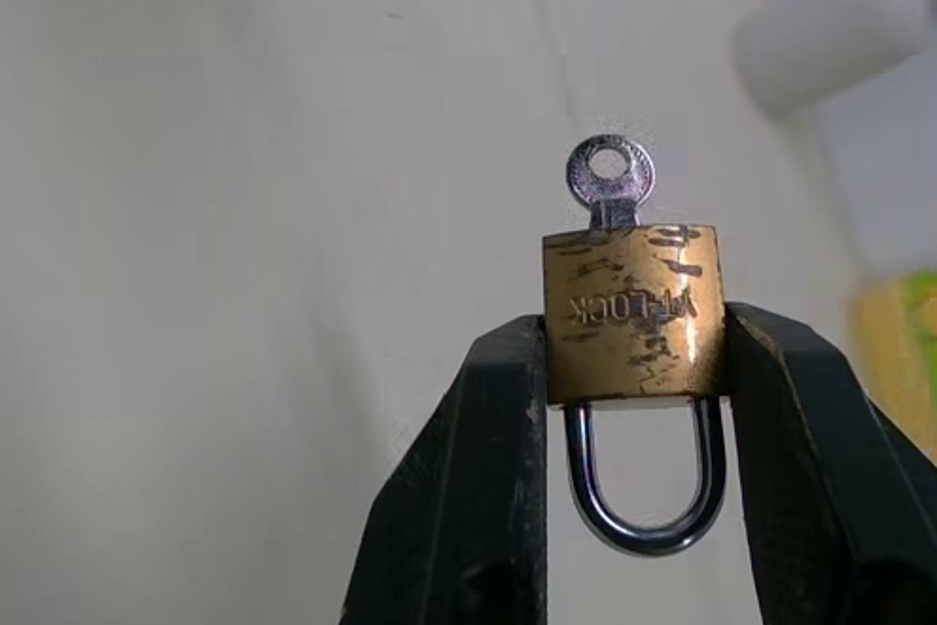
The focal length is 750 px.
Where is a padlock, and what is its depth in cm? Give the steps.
Pixel: (635, 305)
Endpoints: (628, 142), (643, 554)
Apparent span = √((643 − 628)² + (554 − 142)²) = 412 px
Physical span ≈ 5.3 cm
Distance = focal length × physical span ÷ apparent span = 750 × 5.3 ÷ 412 = 9.6 cm
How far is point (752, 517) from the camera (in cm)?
8.3
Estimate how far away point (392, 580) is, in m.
0.061
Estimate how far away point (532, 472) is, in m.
0.068
